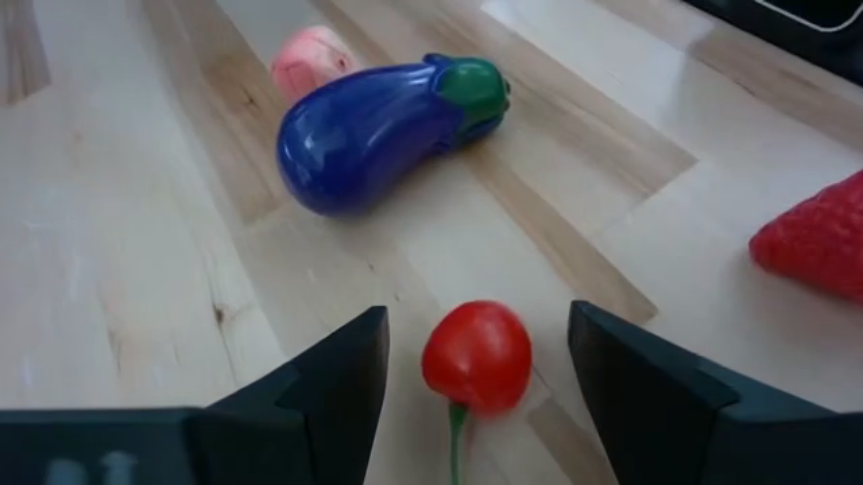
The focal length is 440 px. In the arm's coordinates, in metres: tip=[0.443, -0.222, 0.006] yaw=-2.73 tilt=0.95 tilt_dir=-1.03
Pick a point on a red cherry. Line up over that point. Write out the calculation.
Red cherry: at (478, 353)
Where the gripper would land: (476, 322)
Error right in the picture: about 0.001 m
Error up in the picture: about -0.011 m
Picture right, in the arm's axes = (cos(yaw), sin(yaw)) = (cos(-2.73), sin(-2.73)) = (-0.916, -0.400)
Picture up, in the arm's axes = (-sin(yaw), cos(yaw)) = (0.400, -0.916)
Move = error right * picture right + error up * picture up = 0.001 * (-0.916, -0.400) + (-0.011) * (0.400, -0.916) = (-0.005, 0.010) m
Goal = tip + move = (0.443, -0.222) + (-0.005, 0.010) = (0.438, -0.212) m
Length of the move = sqrt((-0.005)^2 + 0.010^2) = 0.011 m
Lined up already (within 0.02 m)? 0.011 < 0.02, so yes
